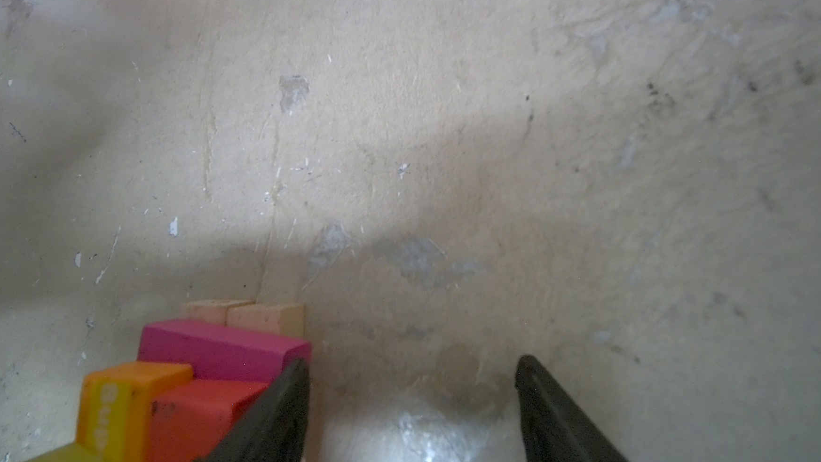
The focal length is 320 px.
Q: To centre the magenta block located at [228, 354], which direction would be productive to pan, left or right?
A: left
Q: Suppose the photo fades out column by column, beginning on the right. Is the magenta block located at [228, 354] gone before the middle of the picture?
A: no
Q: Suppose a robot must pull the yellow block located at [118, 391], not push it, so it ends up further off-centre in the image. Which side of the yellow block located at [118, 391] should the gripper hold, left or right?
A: left
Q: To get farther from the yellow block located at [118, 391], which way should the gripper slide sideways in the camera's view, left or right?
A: right
